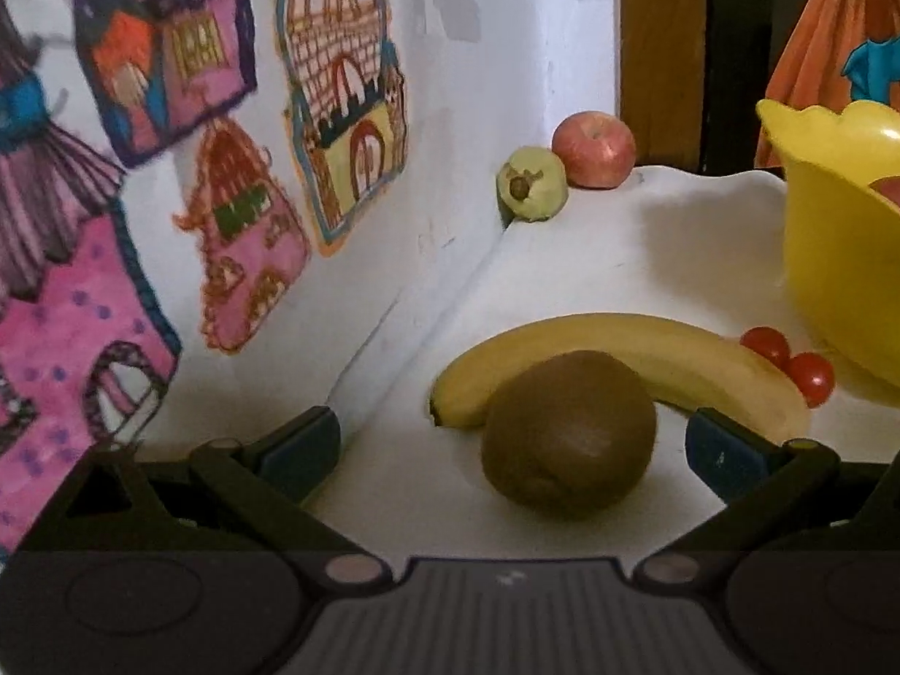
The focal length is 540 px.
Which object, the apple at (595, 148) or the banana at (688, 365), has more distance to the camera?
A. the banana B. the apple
B
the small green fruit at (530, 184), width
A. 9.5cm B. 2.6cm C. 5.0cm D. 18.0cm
C
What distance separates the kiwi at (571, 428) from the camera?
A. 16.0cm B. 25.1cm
A
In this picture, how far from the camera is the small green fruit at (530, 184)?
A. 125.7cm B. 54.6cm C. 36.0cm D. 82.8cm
C
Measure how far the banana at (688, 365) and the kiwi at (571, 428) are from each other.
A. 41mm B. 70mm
B
